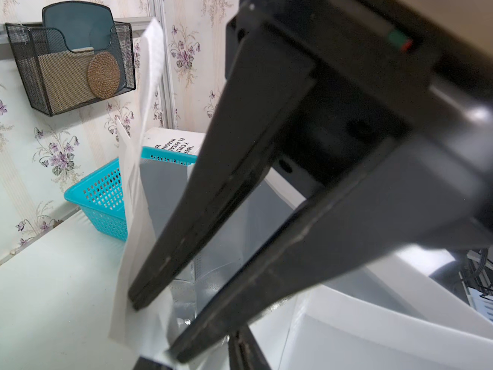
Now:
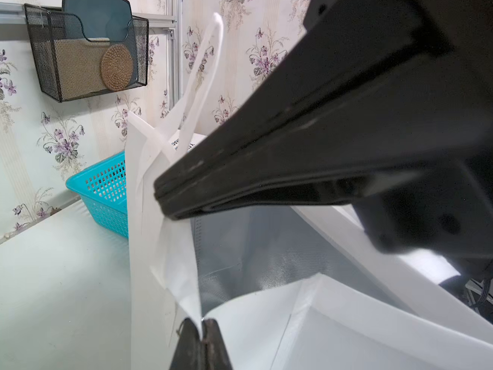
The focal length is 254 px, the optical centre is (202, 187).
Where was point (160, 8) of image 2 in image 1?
[143, 10]
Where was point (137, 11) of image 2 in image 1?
[118, 16]
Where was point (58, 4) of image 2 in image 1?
[39, 19]
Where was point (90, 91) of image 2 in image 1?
[79, 102]
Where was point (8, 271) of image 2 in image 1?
[16, 287]
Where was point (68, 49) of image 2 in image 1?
[53, 63]
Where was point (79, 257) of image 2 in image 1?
[84, 266]
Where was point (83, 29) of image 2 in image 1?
[65, 41]
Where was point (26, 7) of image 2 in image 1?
[7, 27]
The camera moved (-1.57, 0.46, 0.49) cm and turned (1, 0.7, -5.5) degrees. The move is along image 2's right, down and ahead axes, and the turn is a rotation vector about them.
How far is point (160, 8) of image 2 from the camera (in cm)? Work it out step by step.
In image 1: (143, 10)
Lens distortion: small, but non-square pixels can throw off triangulation
Estimated depth ≈ 78.6 cm
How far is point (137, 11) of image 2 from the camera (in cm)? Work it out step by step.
In image 1: (118, 16)
Lens distortion: small, but non-square pixels can throw off triangulation
Estimated depth ≈ 71.5 cm
